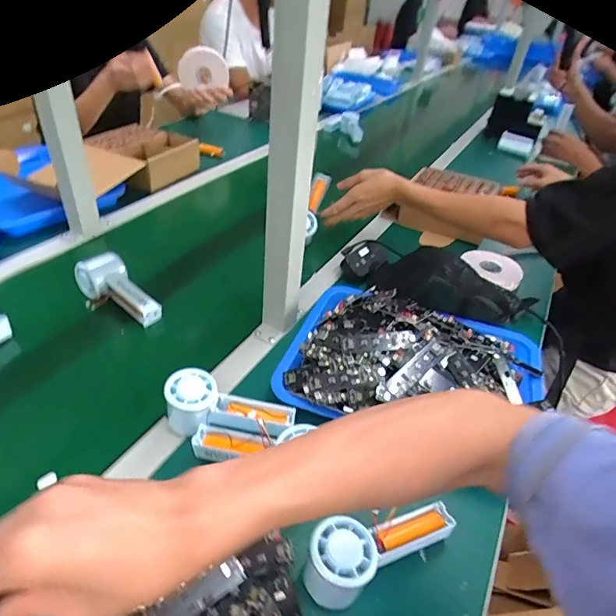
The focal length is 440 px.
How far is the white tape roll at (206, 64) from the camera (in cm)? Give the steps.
Opposite edges: (177, 67), (228, 68)
Real size ≈ 14.2 cm
Size in pixels = sqrt((228 - 177)^2 + (68 - 67)^2) = 51 px
Distance = focal length * real size / size in pixels = 440 * 14.2 / 51 = 122.5 cm
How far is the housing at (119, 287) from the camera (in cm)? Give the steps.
Opposite edges: (86, 259), (146, 328)
Real size ≈ 14.1 cm
Size in pixels = sqrt((146 - 86)^2 + (328 - 259)^2) = 91 px
Distance = focal length * real size / size in pixels = 440 * 14.1 / 91 = 68.2 cm
